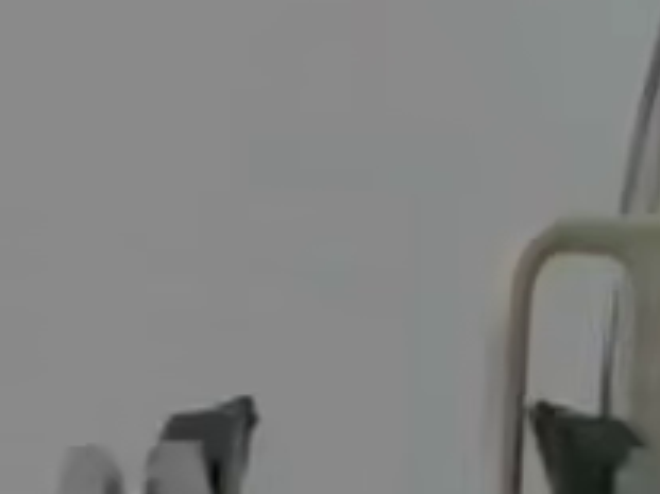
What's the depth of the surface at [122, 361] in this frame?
55.0 cm.
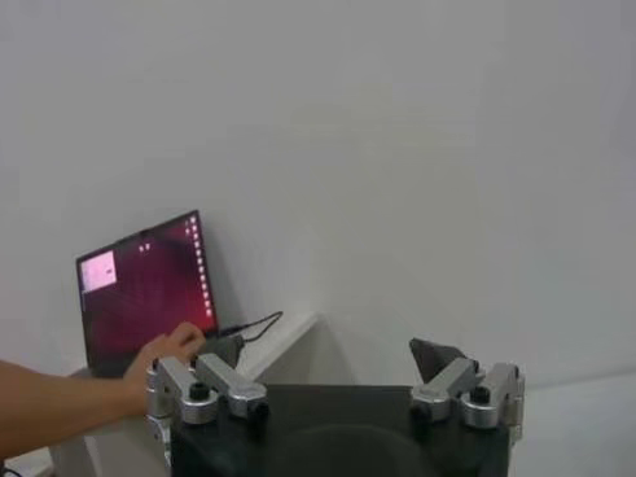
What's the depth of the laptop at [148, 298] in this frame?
88.5 cm.
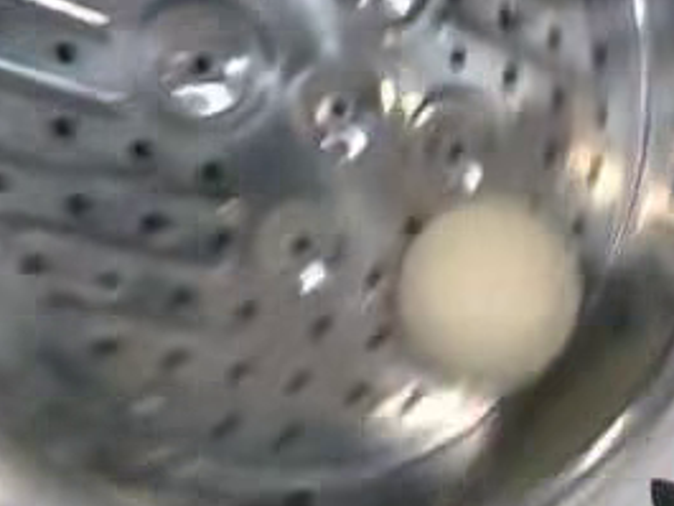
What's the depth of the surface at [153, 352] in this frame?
30.8 cm.
